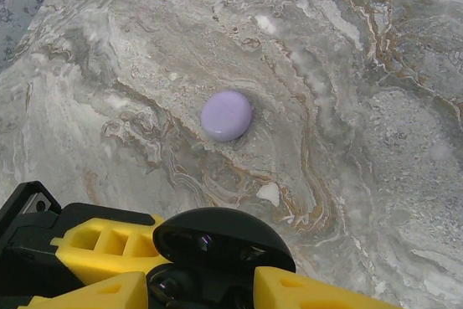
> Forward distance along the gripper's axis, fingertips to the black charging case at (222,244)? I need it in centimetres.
about 1.3 centimetres
